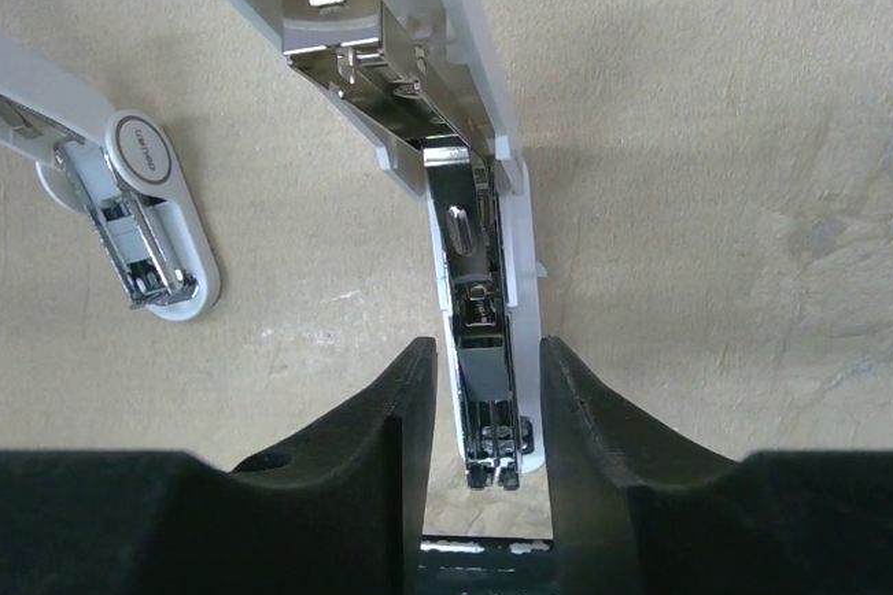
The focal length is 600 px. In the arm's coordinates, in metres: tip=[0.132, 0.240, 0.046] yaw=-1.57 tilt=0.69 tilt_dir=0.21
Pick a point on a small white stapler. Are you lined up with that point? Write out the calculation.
Small white stapler: pixel (100, 152)
Going straight down, the gripper lands at: (489, 347)
Gap right in the picture: about -0.116 m
Gap up in the picture: about 0.049 m
Picture right, in the arm's axes = (cos(yaw), sin(yaw)) = (cos(-1.57), sin(-1.57)) = (0.001, -1.000)
Picture up, in the arm's axes = (-sin(yaw), cos(yaw)) = (1.000, 0.001)
Move = gap right * picture right + gap up * picture up = -0.116 * (0.001, -1.000) + 0.049 * (1.000, 0.001) = (0.049, 0.116) m
Goal = tip + move = (0.132, 0.240) + (0.049, 0.116) = (0.181, 0.356) m
Length of the move = sqrt(0.049^2 + 0.116^2) = 0.126 m
Lined up (within 0.02 m)? 0.126 >= 0.02, so no
